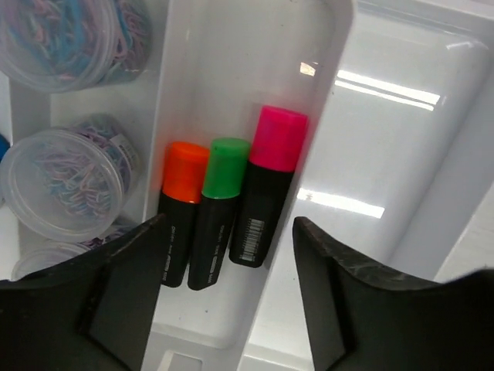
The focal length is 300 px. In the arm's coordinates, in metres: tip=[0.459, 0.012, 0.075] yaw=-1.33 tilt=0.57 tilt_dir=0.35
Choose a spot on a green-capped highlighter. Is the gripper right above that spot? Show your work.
Green-capped highlighter: pixel (228, 156)
Where the gripper would land: (237, 197)
Error right in the picture: about -0.005 m
Error up in the picture: about 0.026 m
Picture right, in the arm's axes = (cos(yaw), sin(yaw)) = (cos(-1.33), sin(-1.33)) = (0.238, -0.971)
Picture up, in the arm's axes = (-sin(yaw), cos(yaw)) = (0.971, 0.238)
Move = error right * picture right + error up * picture up = -0.005 * (0.238, -0.971) + 0.026 * (0.971, 0.238) = (0.024, 0.011) m
Goal = tip + move = (0.459, 0.012) + (0.024, 0.011) = (0.483, 0.023) m
Length of the move = sqrt(0.024^2 + 0.011^2) = 0.026 m
Lined up (within 0.02 m)? 0.026 >= 0.02, so no
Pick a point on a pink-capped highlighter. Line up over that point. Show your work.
Pink-capped highlighter: pixel (282, 127)
Where the gripper would land: (237, 197)
Error right in the picture: about 0.025 m
Error up in the picture: about 0.041 m
Picture right, in the arm's axes = (cos(yaw), sin(yaw)) = (cos(-1.33), sin(-1.33)) = (0.238, -0.971)
Picture up, in the arm's axes = (-sin(yaw), cos(yaw)) = (0.971, 0.238)
Move = error right * picture right + error up * picture up = 0.025 * (0.238, -0.971) + 0.041 * (0.971, 0.238) = (0.046, -0.015) m
Goal = tip + move = (0.459, 0.012) + (0.046, -0.015) = (0.505, -0.003) m
Length of the move = sqrt(0.046^2 + (-0.015)^2) = 0.048 m
Lined up before the move (within 0.02 m)? 0.048 >= 0.02, so no
